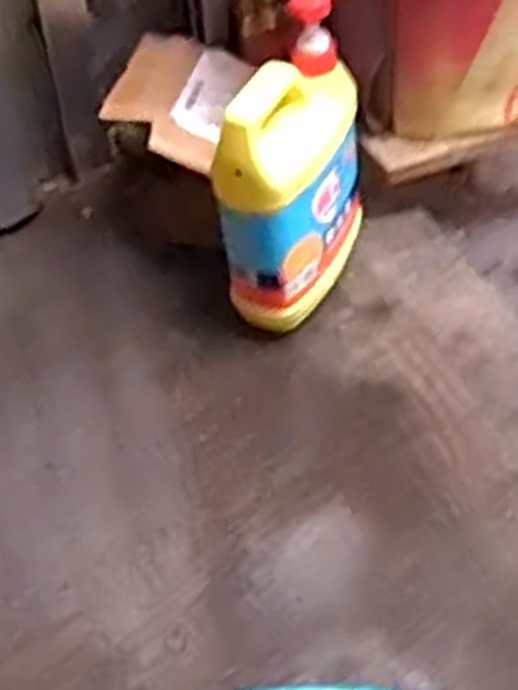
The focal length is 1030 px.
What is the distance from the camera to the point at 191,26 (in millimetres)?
1004

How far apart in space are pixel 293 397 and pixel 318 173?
7.03 inches

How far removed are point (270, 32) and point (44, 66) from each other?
0.220 meters

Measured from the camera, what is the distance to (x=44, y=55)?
908 millimetres

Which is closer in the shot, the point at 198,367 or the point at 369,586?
the point at 369,586

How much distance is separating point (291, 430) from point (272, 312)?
0.094 meters

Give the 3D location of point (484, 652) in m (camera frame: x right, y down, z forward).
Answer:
(0.145, 0.195, 0.676)

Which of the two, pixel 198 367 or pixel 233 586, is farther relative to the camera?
pixel 198 367

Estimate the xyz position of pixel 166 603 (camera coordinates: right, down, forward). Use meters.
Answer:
(-0.061, 0.171, 0.717)

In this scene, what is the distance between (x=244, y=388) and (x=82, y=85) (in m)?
0.372

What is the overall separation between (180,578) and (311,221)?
27.2 centimetres

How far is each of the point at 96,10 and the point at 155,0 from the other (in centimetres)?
6.1

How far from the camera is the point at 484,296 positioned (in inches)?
34.30

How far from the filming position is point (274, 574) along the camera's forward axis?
724 mm

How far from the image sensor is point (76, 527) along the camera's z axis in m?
0.753

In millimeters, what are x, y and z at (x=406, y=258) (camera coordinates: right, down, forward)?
(131, -78, 904)

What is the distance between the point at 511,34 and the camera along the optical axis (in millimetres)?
832

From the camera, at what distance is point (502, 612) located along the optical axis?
2.266 feet

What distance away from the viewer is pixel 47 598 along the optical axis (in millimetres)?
720

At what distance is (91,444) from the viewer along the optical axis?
0.796 metres
